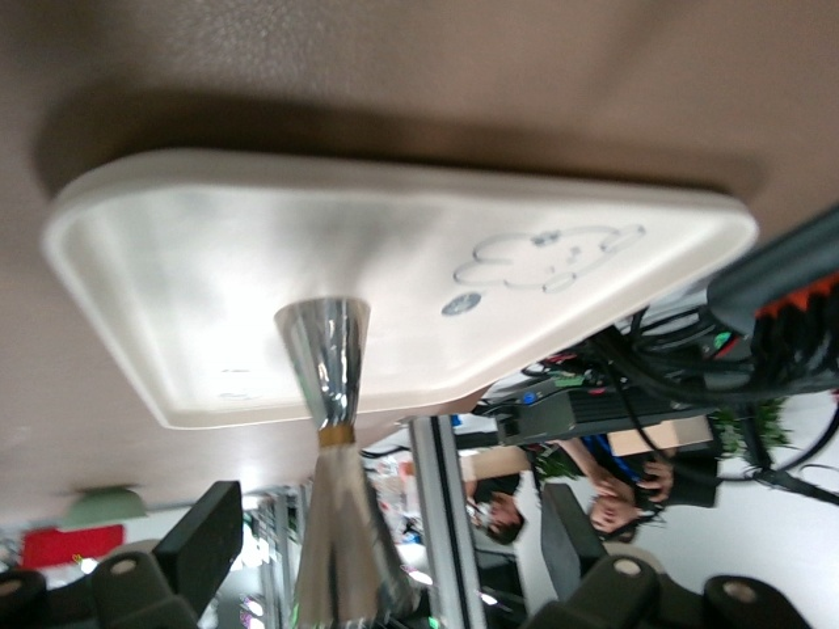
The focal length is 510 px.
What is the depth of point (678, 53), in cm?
10.7
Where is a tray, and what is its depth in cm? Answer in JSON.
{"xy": [157, 275], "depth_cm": 15.9}
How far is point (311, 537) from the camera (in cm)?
18.5
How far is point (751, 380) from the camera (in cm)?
27.7
